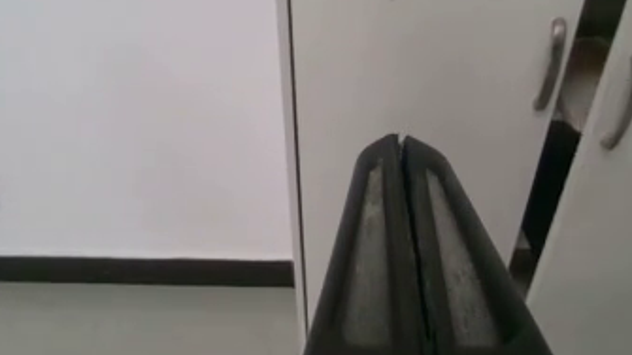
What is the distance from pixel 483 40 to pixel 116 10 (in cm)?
58.8

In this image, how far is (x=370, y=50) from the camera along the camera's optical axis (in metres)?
0.604

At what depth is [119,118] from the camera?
1071 mm

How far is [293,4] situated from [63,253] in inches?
37.35

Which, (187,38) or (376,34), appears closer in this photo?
(376,34)

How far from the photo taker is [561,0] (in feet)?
1.865

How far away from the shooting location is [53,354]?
4.070ft

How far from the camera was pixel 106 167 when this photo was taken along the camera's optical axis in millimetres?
1148

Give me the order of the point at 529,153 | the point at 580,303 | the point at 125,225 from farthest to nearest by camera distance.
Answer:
the point at 125,225 > the point at 580,303 > the point at 529,153

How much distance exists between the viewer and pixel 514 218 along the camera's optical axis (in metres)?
0.758

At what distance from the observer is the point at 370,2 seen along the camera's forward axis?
0.571 metres

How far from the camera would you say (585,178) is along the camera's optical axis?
0.701 m

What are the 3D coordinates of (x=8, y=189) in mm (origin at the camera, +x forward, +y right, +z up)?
(1196, -580, -24)

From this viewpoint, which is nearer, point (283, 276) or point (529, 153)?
point (529, 153)

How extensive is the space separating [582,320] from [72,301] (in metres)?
1.003

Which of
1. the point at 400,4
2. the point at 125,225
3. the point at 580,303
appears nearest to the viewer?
the point at 400,4

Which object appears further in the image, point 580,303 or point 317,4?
point 580,303

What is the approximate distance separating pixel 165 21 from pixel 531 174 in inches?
22.85

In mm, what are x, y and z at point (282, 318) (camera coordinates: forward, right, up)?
(1282, -71, -291)

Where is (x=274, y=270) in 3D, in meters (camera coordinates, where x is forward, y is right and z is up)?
(1.305, -0.088, -0.196)

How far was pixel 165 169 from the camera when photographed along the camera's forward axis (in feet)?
3.754

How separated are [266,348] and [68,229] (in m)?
0.461

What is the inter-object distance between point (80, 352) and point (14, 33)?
24.66 inches
